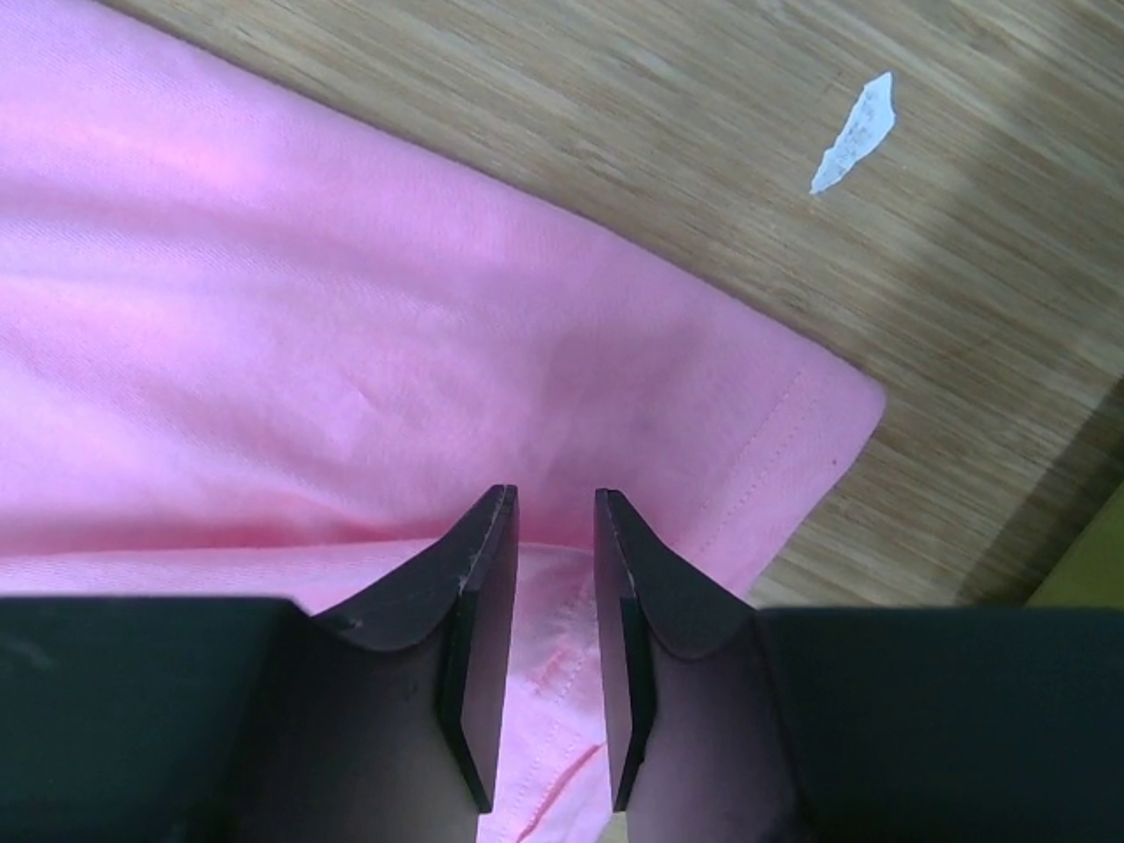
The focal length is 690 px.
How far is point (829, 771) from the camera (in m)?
0.031
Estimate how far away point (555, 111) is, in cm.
15.4
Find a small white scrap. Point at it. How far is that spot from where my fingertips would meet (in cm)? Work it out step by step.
Where the fingertips would meet: at (551, 504), depth ≈ 14.9 cm
Small white scrap: at (871, 118), depth ≈ 15.5 cm
Forward = object depth - fingertip depth = 15.5 - 14.9 = 0.6 cm
Right of the fingertips ≈ 7.3 cm
Down from the fingertips ≈ -8.7 cm
Distance = √(forward² + right² + down²) = √(0.6² + 7.3² + (-8.7)²) = 11.4 cm
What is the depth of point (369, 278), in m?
0.160
